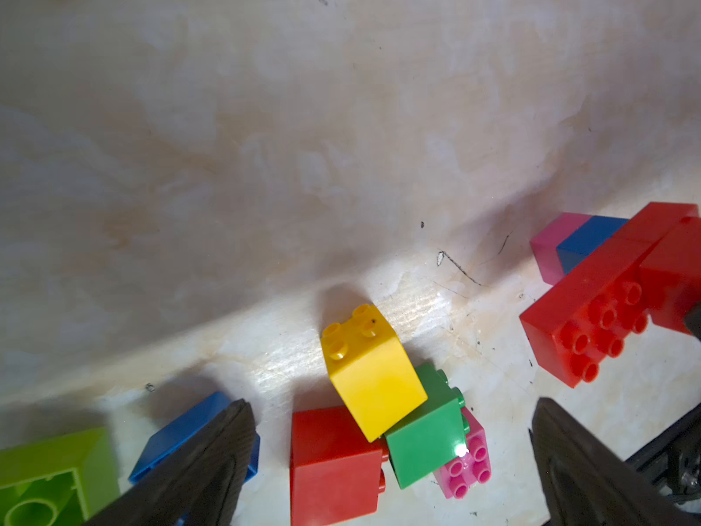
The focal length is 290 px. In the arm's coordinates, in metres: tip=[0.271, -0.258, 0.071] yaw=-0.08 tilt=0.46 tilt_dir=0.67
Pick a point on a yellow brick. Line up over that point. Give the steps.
Yellow brick: pixel (374, 378)
Spot straight below the gripper: (364, 371)
Offset right in the image ≈ 0.004 m
Offset up in the image ≈ -0.005 m
Image right, in the arm's axes = (cos(yaw), sin(yaw)) = (cos(-0.08), sin(-0.08)) = (0.997, -0.080)
Image up, in the arm's axes = (-sin(yaw), cos(yaw)) = (0.080, 0.997)
Move = offset right × image right + offset up × image up = 0.004 × (0.997, -0.080) + (-0.005) × (0.080, 0.997) = (0.004, -0.005) m
Goal = tip + move = (0.271, -0.258) + (0.004, -0.005) = (0.275, -0.263) m
Length of the move = √(0.004² + (-0.005)²) = 0.006 m
Lined up already (within 0.02 m)? 0.006 < 0.02, so yes
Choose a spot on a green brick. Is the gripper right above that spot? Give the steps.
Green brick: pixel (426, 439)
Spot straight below the gripper: (364, 371)
Offset right in the image ≈ 0.030 m
Offset up in the image ≈ -0.040 m
Image right, in the arm's axes = (cos(yaw), sin(yaw)) = (cos(-0.08), sin(-0.08)) = (0.997, -0.080)
Image up, in the arm's axes = (-sin(yaw), cos(yaw)) = (0.080, 0.997)
Move = offset right × image right + offset up × image up = 0.030 × (0.997, -0.080) + (-0.040) × (0.080, 0.997) = (0.027, -0.042) m
Goal = tip + move = (0.271, -0.258) + (0.027, -0.042) = (0.298, -0.300) m
Length of the move = √(0.027² + (-0.042)²) = 0.050 m
Lined up (within 0.02 m)? 0.050 ≥ 0.02, so no
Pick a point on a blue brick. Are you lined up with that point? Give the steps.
Blue brick: pixel (596, 231)
Spot straight below the gripper: (364, 371)
Offset right in the image ≈ 0.131 m
Offset up in the image ≈ 0.050 m
Image right, in the arm's axes = (cos(yaw), sin(yaw)) = (cos(-0.08), sin(-0.08)) = (0.997, -0.080)
Image up, in the arm's axes = (-sin(yaw), cos(yaw)) = (0.080, 0.997)
Move = offset right × image right + offset up × image up = 0.131 × (0.997, -0.080) + 0.050 × (0.080, 0.997) = (0.135, 0.039) m
Goal = tip + move = (0.271, -0.258) + (0.135, 0.039) = (0.406, -0.219) m
Length of the move = √(0.135² + 0.039²) = 0.141 m
Lined up (within 0.02 m)? 0.141 ≥ 0.02, so no
